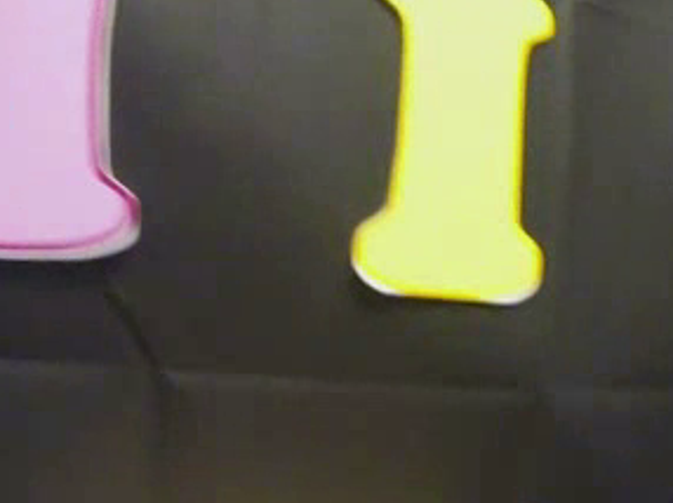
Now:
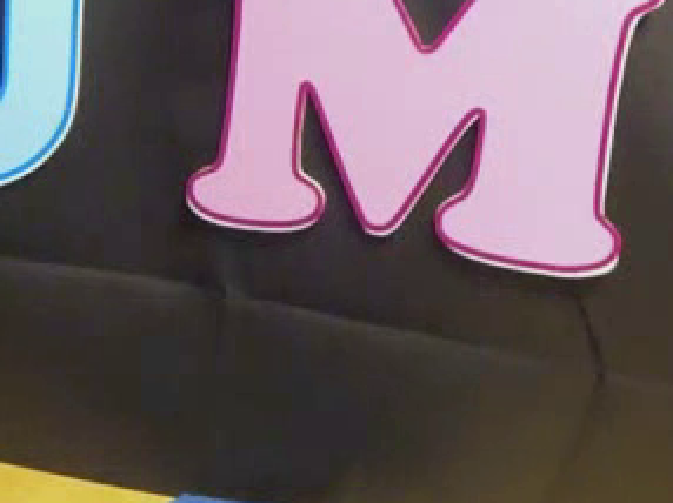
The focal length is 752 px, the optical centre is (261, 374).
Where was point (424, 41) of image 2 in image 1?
out of view
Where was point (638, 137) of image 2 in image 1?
[147, 80]
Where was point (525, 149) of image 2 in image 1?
[7, 112]
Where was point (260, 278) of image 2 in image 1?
out of view
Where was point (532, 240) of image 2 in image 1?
[29, 218]
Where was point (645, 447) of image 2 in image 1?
[244, 456]
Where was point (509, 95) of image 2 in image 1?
out of view
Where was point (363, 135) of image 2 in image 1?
out of view
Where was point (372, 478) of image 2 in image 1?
out of view
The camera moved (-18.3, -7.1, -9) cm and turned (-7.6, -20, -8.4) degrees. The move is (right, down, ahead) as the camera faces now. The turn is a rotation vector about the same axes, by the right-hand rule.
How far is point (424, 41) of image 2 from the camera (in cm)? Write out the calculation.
Same point in image 1: out of view, so can't triangulate
Depth by eye ≈ 52.0 cm
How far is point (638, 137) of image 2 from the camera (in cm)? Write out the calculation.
Same point in image 1: (147, 80)
Lens distortion: too large to triangulate
Depth by eye ≈ 51.8 cm
